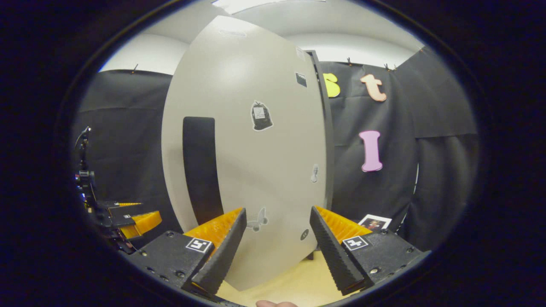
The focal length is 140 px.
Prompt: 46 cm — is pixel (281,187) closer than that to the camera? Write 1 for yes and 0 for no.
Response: 1

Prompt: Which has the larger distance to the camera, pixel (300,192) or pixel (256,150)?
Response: Pixel (300,192) is more distant.

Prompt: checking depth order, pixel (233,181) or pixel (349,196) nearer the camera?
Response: Pixel (233,181), it seems.

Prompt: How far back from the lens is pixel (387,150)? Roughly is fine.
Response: It's roughly 68 cm from the lens.

